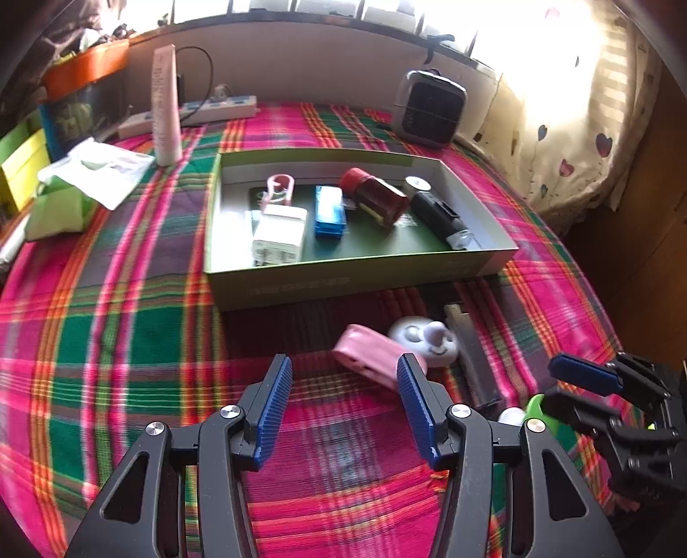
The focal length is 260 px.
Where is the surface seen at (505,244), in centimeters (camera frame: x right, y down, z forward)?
(14.9, -4.3, 20.7)

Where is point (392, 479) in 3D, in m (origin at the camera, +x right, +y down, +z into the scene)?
(0.026, 0.096, 0.109)

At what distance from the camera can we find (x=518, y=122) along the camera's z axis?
17.28 inches

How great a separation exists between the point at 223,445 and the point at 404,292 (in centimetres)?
15.2

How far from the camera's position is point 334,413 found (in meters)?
0.13

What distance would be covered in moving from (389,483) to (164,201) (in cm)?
27.7

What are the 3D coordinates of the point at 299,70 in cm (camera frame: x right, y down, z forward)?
(-9.2, -47.3, 41.1)

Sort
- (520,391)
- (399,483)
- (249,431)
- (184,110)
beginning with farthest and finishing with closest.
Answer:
(184,110) → (520,391) → (399,483) → (249,431)

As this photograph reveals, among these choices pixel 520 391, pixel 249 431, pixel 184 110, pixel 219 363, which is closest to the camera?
pixel 249 431

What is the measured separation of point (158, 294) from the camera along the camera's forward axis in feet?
0.47

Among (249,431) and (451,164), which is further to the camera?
(451,164)

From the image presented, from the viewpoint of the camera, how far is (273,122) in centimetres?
34.3

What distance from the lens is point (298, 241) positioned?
0.535 feet

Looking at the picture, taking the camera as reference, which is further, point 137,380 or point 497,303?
point 497,303

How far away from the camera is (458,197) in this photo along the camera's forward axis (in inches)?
9.97

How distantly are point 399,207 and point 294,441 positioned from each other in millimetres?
183

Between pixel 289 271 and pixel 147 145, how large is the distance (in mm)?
350

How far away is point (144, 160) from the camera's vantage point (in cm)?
22.3

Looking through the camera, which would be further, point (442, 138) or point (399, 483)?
point (442, 138)

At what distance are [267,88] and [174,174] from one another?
382 millimetres

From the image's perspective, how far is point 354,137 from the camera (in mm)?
348

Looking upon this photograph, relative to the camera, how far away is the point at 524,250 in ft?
0.86

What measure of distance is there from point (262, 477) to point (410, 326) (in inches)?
4.49
